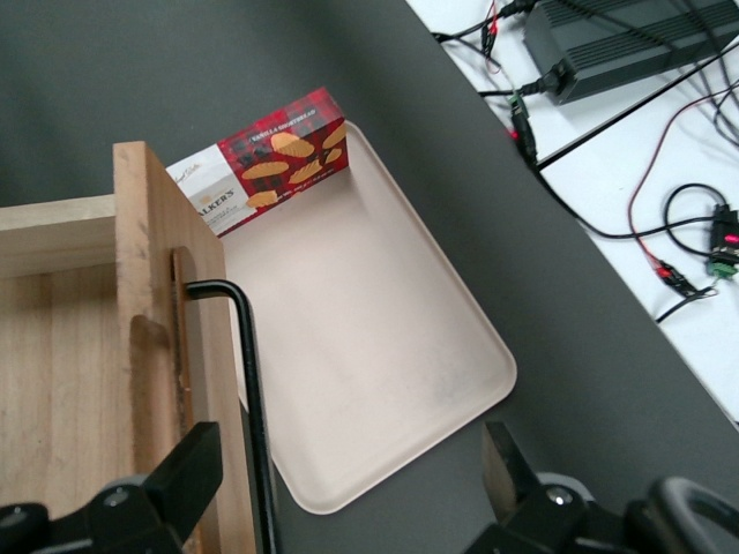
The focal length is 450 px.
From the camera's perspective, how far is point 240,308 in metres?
0.207

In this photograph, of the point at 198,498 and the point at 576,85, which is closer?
the point at 198,498

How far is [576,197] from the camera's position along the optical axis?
0.548 metres

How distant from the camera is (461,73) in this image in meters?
0.573

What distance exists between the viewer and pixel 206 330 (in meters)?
0.214

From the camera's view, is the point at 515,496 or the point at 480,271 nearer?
the point at 515,496

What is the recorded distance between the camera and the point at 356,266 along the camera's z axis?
0.510 m

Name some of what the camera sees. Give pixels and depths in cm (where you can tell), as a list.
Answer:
- red tartan cookie box [277, 150]: 43.1 cm
- beige tray [380, 345]: 48.9 cm
- black wire bar handle [249, 391]

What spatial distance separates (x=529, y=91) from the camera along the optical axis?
57.6 centimetres

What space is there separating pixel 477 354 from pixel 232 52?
1.597ft

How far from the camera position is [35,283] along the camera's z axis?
271 millimetres

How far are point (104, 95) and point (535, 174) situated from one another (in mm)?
546

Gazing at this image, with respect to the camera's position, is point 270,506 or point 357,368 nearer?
point 270,506

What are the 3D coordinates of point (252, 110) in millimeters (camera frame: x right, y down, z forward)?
(-153, -209, 552)

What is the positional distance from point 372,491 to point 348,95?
1.520 feet

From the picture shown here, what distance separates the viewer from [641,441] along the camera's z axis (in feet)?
1.547

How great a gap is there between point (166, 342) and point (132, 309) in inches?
0.77

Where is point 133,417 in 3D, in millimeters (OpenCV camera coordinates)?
(-82, 47, 149)
